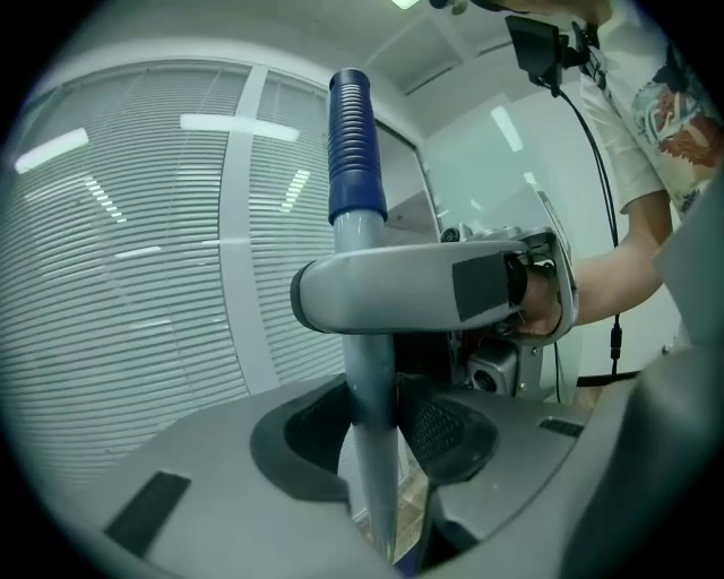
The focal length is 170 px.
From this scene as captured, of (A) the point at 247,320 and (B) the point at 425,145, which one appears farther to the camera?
(B) the point at 425,145

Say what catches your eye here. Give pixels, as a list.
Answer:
- pole (367,372)

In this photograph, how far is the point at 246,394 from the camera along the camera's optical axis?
368 mm

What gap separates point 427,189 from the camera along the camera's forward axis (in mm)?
1310

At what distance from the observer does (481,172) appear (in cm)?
93.3

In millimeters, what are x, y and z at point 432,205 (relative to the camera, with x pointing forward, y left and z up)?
(1298, -566, 703)

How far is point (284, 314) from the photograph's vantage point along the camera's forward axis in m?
0.477

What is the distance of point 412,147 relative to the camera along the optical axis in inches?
49.31

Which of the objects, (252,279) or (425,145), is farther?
(425,145)

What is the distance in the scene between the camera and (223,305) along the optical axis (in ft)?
1.215

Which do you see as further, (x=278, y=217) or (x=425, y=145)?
(x=425, y=145)

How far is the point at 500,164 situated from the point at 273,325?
5.084ft

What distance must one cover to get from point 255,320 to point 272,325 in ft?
0.166

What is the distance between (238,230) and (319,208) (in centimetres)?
29.7

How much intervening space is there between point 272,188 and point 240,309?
0.401 m

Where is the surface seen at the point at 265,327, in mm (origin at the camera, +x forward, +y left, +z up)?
(437, 281, -108)

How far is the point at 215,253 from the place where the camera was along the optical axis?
14.45 inches

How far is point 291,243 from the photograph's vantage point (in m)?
0.514
